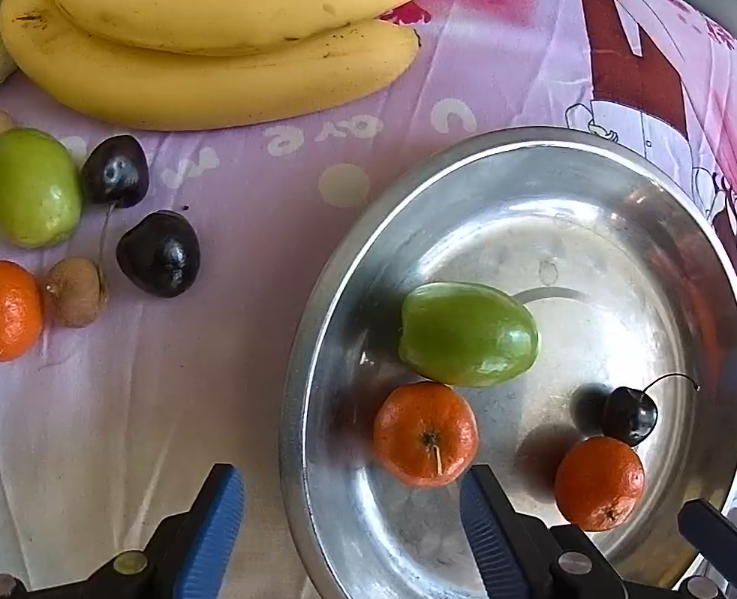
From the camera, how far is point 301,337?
140 millimetres

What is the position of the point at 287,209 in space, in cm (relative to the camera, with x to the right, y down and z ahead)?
(-3.1, -3.5, 17.3)

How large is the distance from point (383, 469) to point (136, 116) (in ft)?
0.556

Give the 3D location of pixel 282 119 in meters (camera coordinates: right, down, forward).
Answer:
(-0.035, -0.076, 0.180)

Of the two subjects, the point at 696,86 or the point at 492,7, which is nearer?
the point at 492,7

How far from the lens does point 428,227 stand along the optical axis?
0.169 m

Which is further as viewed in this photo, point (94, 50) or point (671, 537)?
point (671, 537)

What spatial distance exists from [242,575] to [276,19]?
0.204 meters

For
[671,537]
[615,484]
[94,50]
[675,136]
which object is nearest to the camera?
[94,50]

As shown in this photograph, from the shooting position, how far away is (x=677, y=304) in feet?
0.664

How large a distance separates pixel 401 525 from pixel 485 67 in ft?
0.695

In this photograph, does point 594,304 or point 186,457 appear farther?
point 594,304

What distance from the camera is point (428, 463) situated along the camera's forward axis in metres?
0.147

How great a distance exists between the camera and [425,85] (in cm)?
19.3

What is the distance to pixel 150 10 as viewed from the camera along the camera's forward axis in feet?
0.376

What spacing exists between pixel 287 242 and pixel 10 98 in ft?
0.510

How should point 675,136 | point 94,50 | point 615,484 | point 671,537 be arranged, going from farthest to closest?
point 675,136 → point 671,537 → point 615,484 → point 94,50

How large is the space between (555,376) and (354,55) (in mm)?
159

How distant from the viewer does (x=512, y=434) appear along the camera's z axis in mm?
185

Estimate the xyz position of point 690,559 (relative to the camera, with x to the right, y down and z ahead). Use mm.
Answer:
(171, 127, 168)

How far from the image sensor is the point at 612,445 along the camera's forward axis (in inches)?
6.55

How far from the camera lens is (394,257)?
0.545 feet

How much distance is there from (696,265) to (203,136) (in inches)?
9.26
